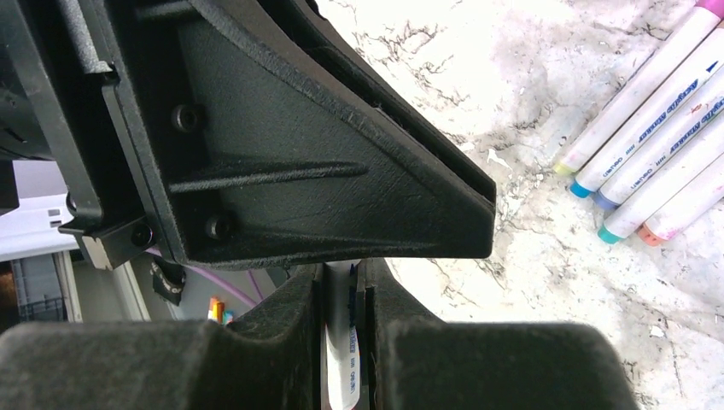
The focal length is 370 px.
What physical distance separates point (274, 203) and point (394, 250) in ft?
0.112

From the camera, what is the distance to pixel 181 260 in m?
0.098

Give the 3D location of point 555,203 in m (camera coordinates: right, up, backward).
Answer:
(0.116, 0.002, -0.223)

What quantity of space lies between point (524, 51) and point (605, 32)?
0.142 feet

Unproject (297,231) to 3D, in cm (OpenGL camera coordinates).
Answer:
(-1.8, -0.6, -10.1)

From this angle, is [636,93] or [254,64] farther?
[636,93]

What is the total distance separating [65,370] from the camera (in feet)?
0.103

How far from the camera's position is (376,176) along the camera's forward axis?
8.8 cm

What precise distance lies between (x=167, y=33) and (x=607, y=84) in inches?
8.27

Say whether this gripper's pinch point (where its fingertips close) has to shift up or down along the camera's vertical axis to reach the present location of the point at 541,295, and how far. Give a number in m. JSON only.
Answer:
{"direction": "down", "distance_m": 0.038}

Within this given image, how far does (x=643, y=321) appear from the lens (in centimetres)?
19.7

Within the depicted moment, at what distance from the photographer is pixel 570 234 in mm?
219

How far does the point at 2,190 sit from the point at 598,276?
302 mm

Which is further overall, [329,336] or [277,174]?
[329,336]

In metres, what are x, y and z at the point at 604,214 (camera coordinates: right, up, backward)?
(0.134, -0.004, -0.205)

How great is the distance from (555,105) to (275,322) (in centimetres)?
21.1

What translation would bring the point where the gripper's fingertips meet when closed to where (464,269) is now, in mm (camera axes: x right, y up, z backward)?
(81, -28, -126)

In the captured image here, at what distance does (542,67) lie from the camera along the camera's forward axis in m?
0.219

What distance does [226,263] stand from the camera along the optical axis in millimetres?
98

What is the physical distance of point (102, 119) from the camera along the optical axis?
0.290 ft

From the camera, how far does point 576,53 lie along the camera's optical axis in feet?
0.674

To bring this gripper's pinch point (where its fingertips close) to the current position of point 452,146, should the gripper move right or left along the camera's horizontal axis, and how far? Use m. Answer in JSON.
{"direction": "right", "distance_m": 0.031}

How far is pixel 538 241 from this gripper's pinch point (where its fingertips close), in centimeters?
14.4

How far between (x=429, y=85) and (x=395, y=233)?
21.5 centimetres

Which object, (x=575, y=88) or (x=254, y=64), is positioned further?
(x=575, y=88)

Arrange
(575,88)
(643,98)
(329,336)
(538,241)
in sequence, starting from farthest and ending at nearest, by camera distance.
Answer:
(538,241) > (575,88) > (643,98) > (329,336)

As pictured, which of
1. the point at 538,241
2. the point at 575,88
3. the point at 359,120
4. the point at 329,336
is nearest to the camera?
the point at 359,120
